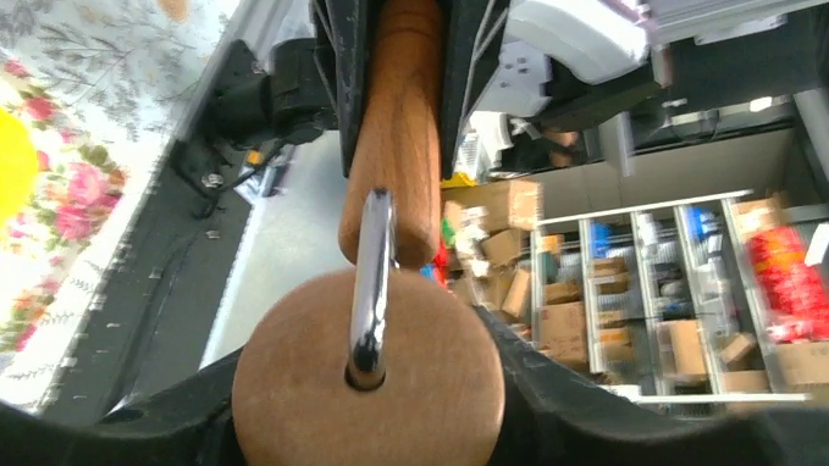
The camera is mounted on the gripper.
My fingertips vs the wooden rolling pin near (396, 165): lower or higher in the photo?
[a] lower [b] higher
a
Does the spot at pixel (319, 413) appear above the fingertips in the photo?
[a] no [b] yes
a
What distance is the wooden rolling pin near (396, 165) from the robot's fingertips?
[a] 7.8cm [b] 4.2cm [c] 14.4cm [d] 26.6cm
b
